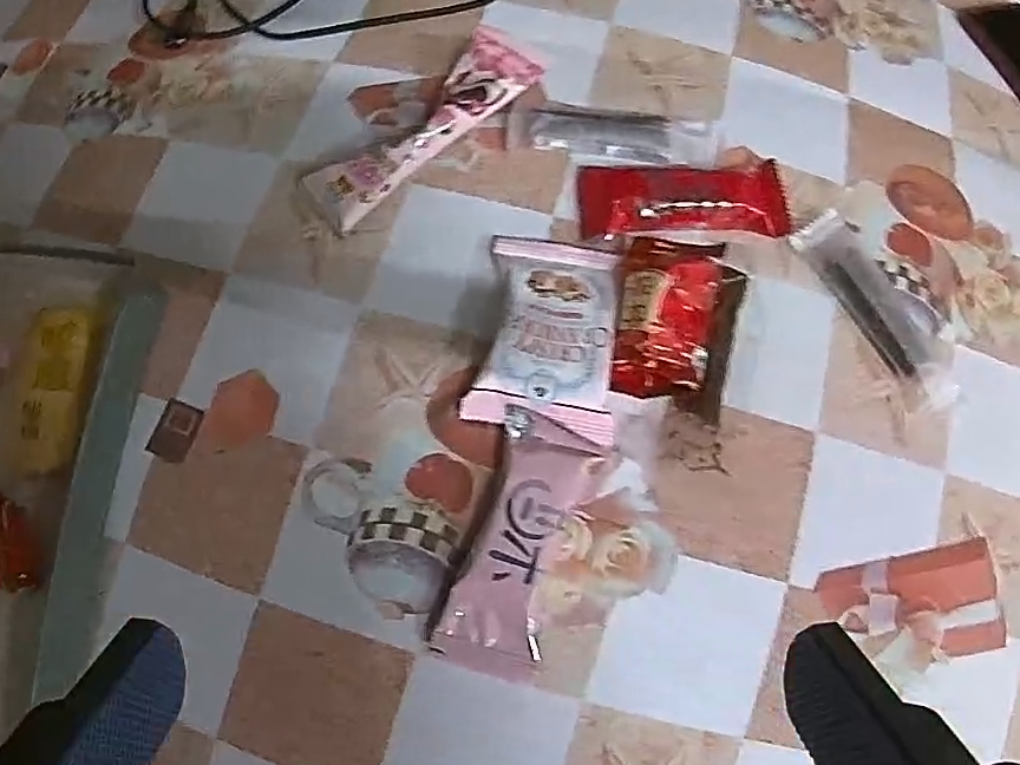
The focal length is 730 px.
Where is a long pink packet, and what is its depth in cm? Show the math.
Pixel: (484, 631)
Edge pixels: (476, 668), (562, 425)
Size in pixels = sqrt((562 - 476)^2 + (668 - 425)^2) = 258 px
Real size ≈ 8.7 cm
Depth = focal length * real size / size in pixels = 730 * 8.7 / 258 = 24.6 cm
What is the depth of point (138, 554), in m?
0.25
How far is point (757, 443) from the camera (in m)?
0.25
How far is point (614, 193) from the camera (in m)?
0.26
